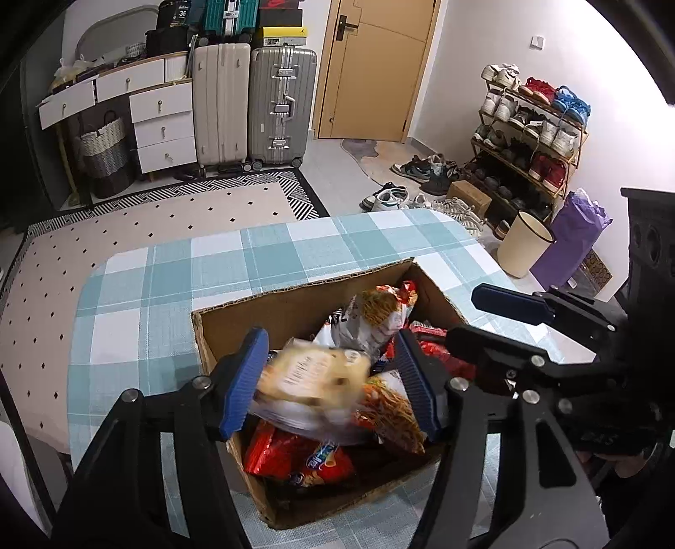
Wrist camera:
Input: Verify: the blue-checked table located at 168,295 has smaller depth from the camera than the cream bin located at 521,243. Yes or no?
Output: yes
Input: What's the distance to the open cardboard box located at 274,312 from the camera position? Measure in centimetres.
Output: 21.7
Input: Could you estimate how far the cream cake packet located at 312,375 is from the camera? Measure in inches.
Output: 5.9
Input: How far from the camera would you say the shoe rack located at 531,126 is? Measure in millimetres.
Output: 1087
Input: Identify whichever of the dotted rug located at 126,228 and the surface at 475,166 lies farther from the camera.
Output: surface at 475,166
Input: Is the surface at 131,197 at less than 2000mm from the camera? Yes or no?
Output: yes
